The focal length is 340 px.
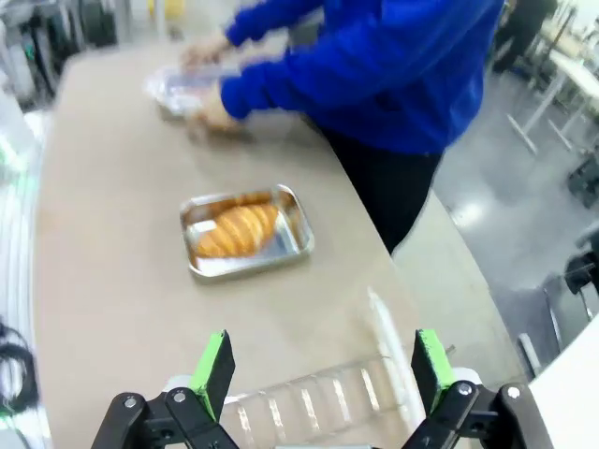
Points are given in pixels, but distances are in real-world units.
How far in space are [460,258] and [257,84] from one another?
1.601 m

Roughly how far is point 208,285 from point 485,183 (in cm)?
222.8

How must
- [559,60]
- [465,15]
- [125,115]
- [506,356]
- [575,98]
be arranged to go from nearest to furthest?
1. [465,15]
2. [125,115]
3. [506,356]
4. [559,60]
5. [575,98]

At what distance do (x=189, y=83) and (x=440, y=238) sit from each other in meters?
1.554

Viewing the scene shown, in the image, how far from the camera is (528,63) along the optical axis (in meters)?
3.197

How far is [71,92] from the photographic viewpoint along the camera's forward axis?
65.7 centimetres

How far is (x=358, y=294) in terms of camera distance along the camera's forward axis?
524 mm

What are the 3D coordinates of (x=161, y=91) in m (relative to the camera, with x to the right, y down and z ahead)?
(-0.297, -0.304, 0.644)

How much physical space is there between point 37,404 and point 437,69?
878mm

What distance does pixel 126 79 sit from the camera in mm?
707

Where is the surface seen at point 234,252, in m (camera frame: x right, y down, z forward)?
(-0.098, 0.029, 0.501)

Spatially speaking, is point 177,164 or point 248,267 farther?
point 177,164

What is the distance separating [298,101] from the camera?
1.656 ft

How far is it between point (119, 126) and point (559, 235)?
9.029 ft

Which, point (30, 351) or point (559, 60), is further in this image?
point (559, 60)

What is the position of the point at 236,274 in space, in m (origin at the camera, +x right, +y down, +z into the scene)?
(-0.094, 0.062, 0.495)

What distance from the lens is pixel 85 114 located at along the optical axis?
62.3cm

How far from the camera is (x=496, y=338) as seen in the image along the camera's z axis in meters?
1.505

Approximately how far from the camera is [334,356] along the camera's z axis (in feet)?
1.526

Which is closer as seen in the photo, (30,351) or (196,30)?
(30,351)

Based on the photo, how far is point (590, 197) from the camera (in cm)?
235.4

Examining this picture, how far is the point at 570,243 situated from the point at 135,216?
2813 millimetres

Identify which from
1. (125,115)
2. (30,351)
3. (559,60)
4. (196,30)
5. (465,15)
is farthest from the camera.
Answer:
(196,30)
